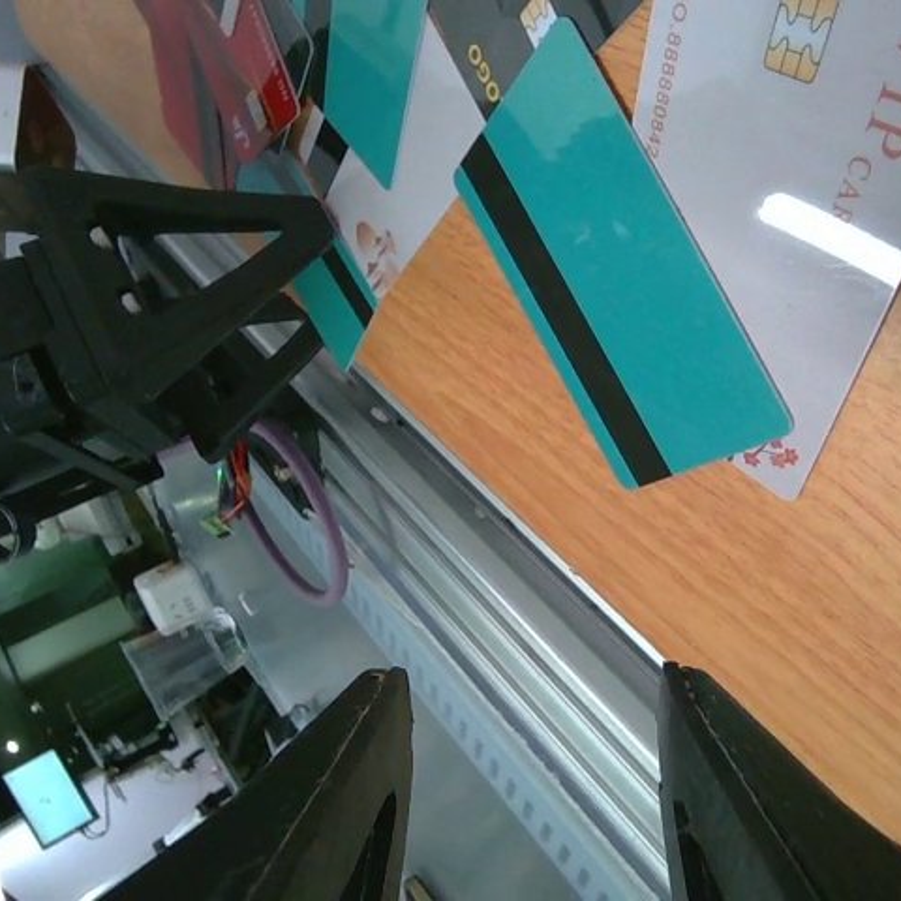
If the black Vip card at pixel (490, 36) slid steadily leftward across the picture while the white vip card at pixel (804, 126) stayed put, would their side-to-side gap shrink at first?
no

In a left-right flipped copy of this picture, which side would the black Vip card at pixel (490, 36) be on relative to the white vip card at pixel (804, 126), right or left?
right

